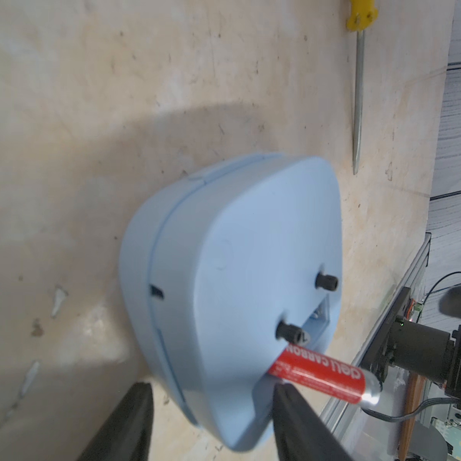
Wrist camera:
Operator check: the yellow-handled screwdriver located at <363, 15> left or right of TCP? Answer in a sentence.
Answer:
Horizontally, the yellow-handled screwdriver located at <363, 15> is offset from the gripper to the right.
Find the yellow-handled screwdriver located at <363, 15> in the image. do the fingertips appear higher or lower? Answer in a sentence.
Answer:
In the image, the fingertips appear lower than the yellow-handled screwdriver located at <363, 15>.
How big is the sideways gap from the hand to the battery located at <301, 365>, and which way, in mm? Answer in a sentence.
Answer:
The lateral offset of the battery located at <301, 365> from the gripper fingertips is 33 millimeters right.
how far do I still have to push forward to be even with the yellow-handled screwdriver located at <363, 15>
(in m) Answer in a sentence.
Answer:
The fingertips would draw level with the yellow-handled screwdriver located at <363, 15> after a forward move of 0.138 meters.
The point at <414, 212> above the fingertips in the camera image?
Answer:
Yes.
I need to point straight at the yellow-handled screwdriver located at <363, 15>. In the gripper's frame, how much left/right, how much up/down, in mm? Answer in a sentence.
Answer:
Aligning the claw with the yellow-handled screwdriver located at <363, 15> in the gripper's own frame takes 98 millimeters right and 134 millimeters up.
